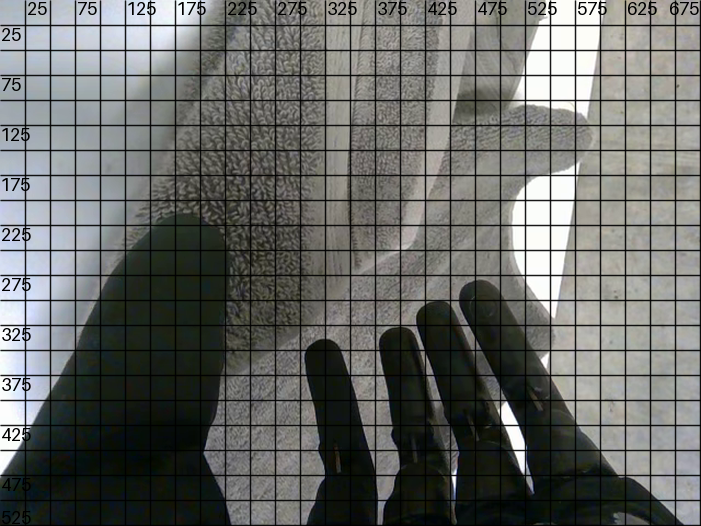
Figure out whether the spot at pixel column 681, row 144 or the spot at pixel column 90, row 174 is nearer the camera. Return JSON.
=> {"answer": "spot at pixel column 90, row 174"}
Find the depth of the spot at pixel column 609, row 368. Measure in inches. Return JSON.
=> {"answer_in": 26.9}
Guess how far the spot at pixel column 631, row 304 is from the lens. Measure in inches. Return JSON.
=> {"answer_in": 24.3}
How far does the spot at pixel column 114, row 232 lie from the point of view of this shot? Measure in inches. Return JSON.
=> {"answer_in": 5.9}
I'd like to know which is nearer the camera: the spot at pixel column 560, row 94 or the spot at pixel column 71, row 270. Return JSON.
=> {"answer": "spot at pixel column 71, row 270"}
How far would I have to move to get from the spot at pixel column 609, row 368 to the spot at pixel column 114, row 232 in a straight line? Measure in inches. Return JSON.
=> {"answer_in": 29.7}
